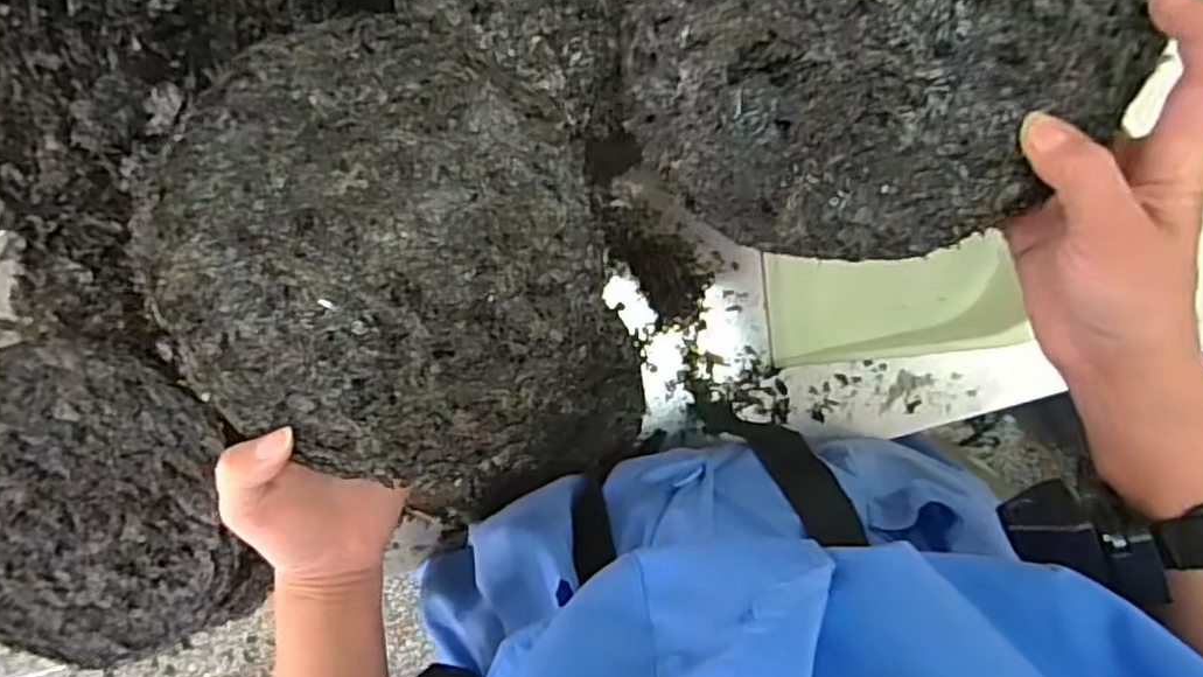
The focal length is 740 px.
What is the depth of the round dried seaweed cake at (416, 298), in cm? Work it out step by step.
Edge pixels: (130, 266), (606, 266)
Physical size: about 21.4 cm
Apparent size = 606 - 130 = 476 px
Distance from the camera = focal length * physical size / apparent size = 740 * 21.4 / 476 = 33.3 cm
